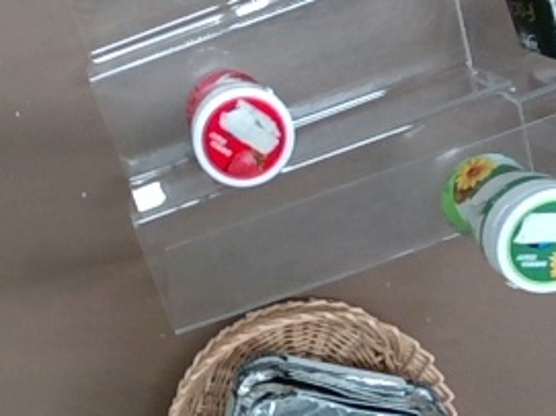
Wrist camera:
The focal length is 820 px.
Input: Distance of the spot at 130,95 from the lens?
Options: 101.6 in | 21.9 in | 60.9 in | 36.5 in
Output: 21.9 in
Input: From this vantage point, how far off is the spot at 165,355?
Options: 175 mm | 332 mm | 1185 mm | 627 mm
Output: 627 mm
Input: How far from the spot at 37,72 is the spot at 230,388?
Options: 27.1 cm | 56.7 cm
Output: 27.1 cm
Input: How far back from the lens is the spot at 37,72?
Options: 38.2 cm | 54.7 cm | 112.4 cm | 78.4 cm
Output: 54.7 cm
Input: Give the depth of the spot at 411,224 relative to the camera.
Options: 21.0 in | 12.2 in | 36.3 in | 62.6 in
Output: 21.0 in
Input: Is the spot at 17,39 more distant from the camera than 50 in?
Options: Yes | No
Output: No
